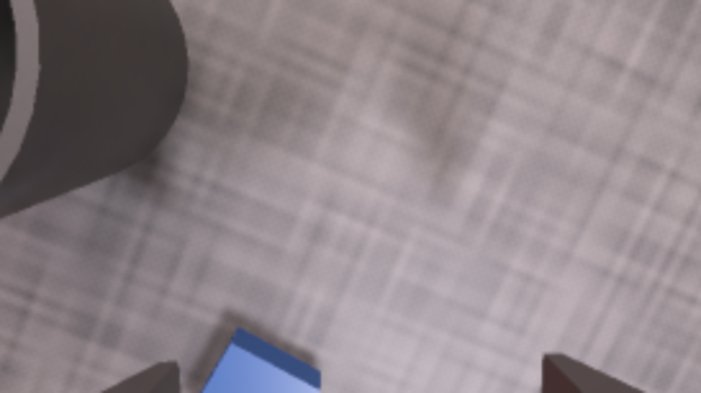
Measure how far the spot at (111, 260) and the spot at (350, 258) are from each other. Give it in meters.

A straight line from the spot at (111, 260) to the spot at (350, 258) would be 0.070 m long.

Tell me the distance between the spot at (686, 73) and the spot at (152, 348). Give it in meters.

distance from the spot at (686, 73) to the spot at (152, 348) is roughly 0.177 m

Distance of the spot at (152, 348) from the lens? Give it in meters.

Measured from the camera, the spot at (152, 348) is 0.226 m away.

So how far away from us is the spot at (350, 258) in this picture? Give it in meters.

The spot at (350, 258) sits 0.223 m from the camera.

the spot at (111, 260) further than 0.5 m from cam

nope

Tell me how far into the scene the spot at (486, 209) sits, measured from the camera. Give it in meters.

Seen from the camera, the spot at (486, 209) lies at a depth of 0.222 m.

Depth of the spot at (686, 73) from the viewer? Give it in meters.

The spot at (686, 73) has a depth from the camera of 0.218 m.

